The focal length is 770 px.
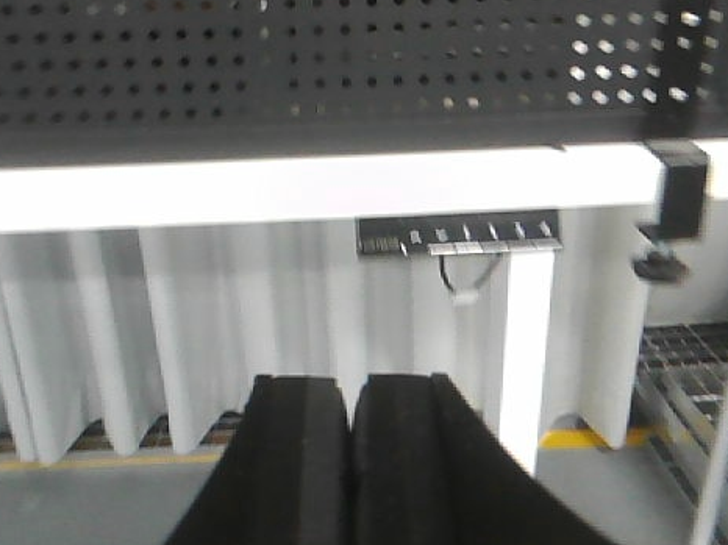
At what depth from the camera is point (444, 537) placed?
82 mm

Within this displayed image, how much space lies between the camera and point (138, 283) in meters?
1.312

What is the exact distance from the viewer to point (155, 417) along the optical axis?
1473 mm

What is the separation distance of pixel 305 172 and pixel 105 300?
2.941ft

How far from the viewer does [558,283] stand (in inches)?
53.00

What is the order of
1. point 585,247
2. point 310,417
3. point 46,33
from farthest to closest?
point 585,247 → point 46,33 → point 310,417

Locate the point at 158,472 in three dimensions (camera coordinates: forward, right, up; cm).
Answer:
(142.6, -37.1, -36.1)

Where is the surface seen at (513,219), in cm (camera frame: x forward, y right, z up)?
(48.6, 9.3, 3.3)

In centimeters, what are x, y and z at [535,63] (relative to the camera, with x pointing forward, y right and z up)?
(47.1, 10.5, 12.8)

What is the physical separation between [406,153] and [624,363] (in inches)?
39.97

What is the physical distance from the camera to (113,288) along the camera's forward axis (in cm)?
128.7

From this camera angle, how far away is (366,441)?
99 millimetres

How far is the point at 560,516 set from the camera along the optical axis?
0.269 ft

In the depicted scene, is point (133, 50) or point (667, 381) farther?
point (667, 381)

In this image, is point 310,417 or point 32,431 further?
point 32,431

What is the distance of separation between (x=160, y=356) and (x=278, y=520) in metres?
1.304

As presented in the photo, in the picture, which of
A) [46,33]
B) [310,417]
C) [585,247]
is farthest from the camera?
[585,247]

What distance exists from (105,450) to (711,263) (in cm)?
120.1

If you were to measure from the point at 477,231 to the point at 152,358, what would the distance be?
3.383 feet

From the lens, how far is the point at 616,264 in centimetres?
132.3

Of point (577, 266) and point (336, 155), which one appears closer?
point (336, 155)

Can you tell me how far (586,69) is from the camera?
1.562 ft

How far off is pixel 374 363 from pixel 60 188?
3.240 feet
